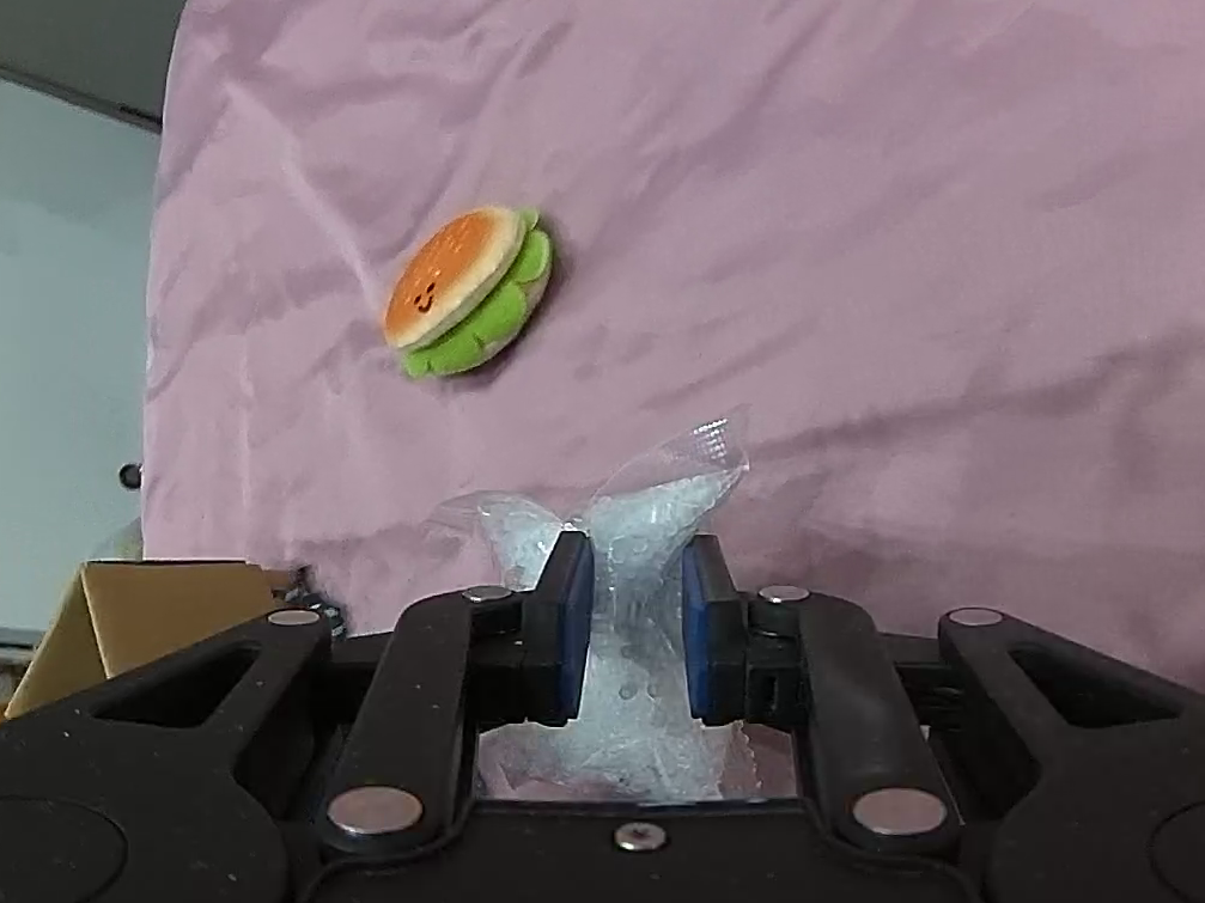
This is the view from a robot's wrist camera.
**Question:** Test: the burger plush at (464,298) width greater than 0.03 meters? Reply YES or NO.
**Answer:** YES

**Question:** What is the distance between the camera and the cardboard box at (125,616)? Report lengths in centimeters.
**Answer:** 25.6 centimeters

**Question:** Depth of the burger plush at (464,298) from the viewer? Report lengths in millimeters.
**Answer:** 258 millimeters

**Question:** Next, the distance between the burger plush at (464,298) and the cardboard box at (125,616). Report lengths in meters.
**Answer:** 0.162 meters

